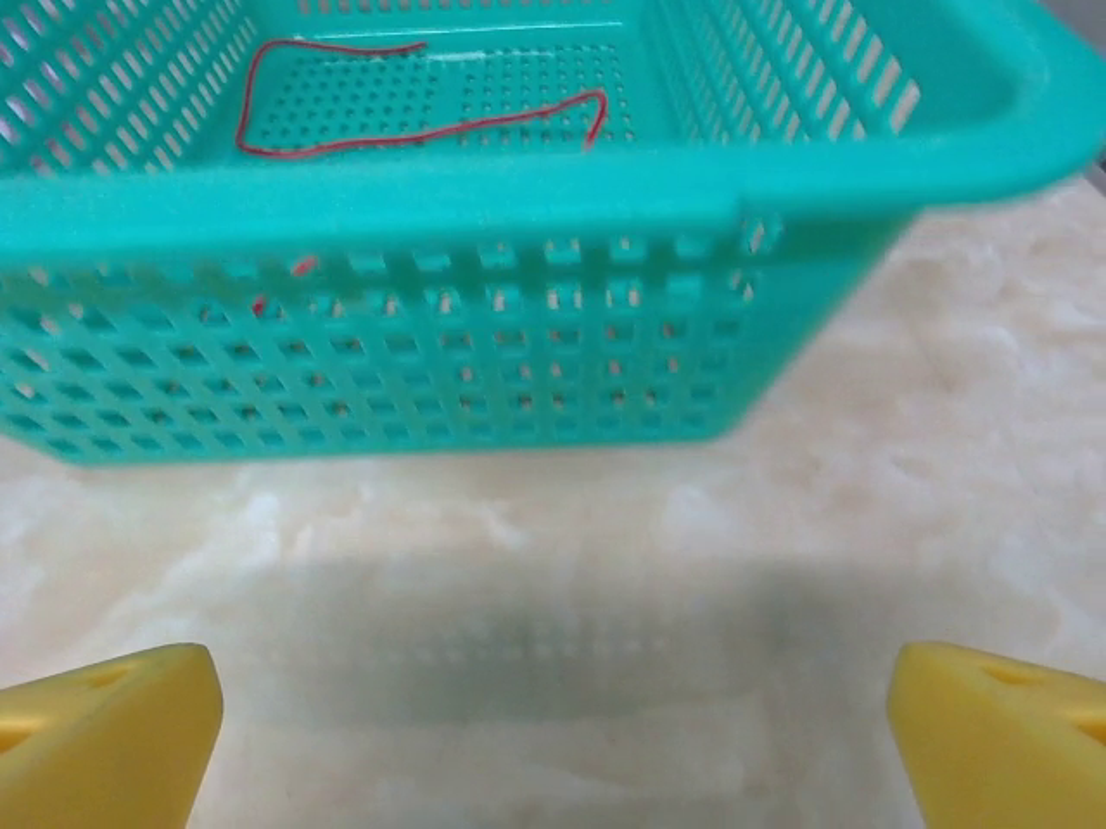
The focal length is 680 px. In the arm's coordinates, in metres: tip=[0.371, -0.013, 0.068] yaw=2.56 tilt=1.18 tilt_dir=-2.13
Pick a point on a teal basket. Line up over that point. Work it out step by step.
Teal basket: pixel (512, 285)
Spot straight below the gripper: (570, 787)
Offset right in the image ~ -0.007 m
Offset up in the image ~ 0.060 m
Image right, in the arm's axes = (cos(yaw), sin(yaw)) = (cos(2.56), sin(2.56)) = (-0.836, 0.549)
Image up, in the arm's axes = (-sin(yaw), cos(yaw)) = (-0.549, -0.836)
Move = offset right * image right + offset up * image up = -0.007 * (-0.836, 0.549) + 0.060 * (-0.549, -0.836) = (-0.027, -0.054) m
Goal = tip + move = (0.371, -0.013) + (-0.027, -0.054) = (0.344, -0.067) m
Distance to move = sqrt((-0.027)**2 + (-0.054)**2) = 0.060 m
Already lined up (within 0.02 m)? 0.060 >= 0.02, so no
